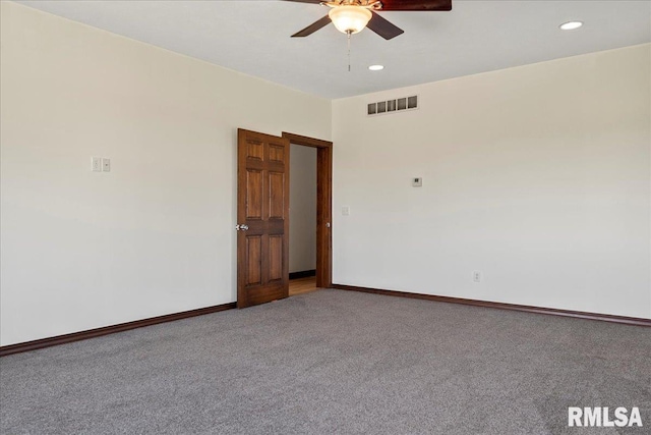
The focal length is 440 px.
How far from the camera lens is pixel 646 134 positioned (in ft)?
14.0

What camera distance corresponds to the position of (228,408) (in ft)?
7.90

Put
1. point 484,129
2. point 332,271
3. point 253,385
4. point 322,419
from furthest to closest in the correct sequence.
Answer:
1. point 332,271
2. point 484,129
3. point 253,385
4. point 322,419

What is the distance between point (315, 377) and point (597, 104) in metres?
3.97

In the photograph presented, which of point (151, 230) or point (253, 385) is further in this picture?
point (151, 230)

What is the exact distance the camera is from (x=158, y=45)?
169 inches

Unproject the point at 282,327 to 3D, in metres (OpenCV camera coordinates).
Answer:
(-0.41, 1.04, 4.15)

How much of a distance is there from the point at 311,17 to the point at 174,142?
1.90 metres

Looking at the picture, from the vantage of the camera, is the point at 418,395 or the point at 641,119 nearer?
the point at 418,395

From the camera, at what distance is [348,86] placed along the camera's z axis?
5719 millimetres

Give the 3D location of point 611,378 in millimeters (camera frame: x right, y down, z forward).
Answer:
(1861, 1044, 2859)

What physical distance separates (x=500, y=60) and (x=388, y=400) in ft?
12.6

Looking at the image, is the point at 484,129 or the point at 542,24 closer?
the point at 542,24

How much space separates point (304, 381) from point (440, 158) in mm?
3629

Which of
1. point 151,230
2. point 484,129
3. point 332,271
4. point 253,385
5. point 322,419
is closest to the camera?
point 322,419

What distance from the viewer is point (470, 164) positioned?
5.30 meters

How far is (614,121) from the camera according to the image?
4.43 meters

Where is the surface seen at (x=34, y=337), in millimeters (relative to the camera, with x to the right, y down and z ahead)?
(-2317, 954, 3498)

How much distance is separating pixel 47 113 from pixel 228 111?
189 cm

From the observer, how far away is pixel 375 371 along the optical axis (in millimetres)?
2980

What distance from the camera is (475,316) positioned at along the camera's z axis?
464cm

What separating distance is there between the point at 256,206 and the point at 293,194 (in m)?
2.55

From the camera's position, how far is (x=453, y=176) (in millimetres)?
5422
